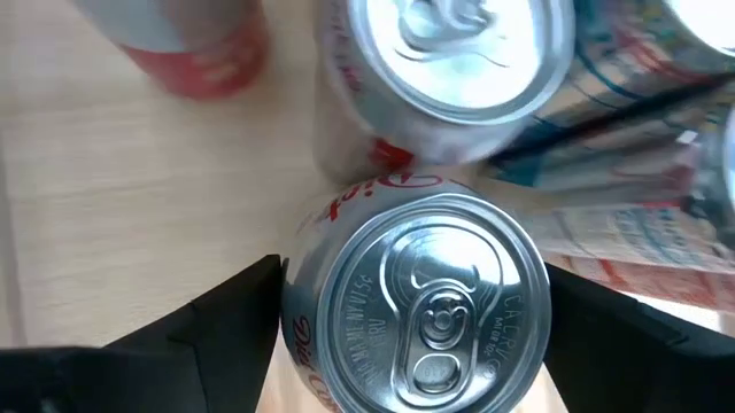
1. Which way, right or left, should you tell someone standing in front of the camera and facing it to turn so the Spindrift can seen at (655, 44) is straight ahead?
left
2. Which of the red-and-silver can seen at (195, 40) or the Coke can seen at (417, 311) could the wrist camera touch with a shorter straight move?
the Coke can
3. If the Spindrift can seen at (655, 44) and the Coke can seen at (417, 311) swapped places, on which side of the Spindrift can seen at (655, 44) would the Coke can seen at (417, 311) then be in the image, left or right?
right
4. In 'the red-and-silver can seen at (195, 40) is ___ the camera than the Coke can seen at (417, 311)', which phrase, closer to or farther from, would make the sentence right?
farther from
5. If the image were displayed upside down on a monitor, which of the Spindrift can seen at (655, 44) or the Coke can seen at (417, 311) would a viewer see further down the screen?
the Spindrift can
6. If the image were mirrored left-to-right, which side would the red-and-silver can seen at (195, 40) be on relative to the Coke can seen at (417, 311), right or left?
right
